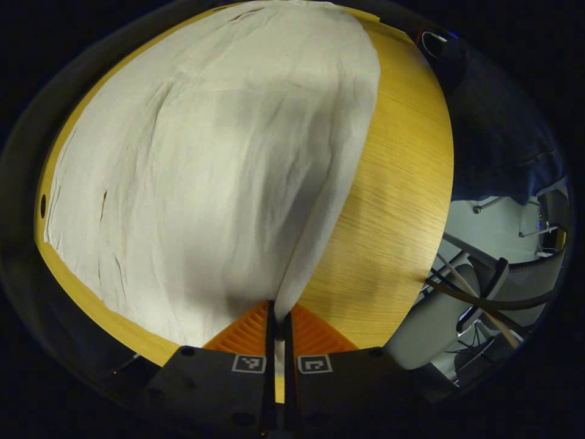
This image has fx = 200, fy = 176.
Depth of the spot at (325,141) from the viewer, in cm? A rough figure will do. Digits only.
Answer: 13
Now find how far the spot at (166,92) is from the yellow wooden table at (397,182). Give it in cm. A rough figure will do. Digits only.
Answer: 23
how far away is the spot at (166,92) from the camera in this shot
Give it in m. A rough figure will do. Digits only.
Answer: 0.12
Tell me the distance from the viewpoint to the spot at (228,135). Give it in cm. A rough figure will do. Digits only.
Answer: 13
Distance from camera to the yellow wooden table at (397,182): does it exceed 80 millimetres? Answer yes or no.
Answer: Yes
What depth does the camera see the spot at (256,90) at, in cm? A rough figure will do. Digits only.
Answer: 12
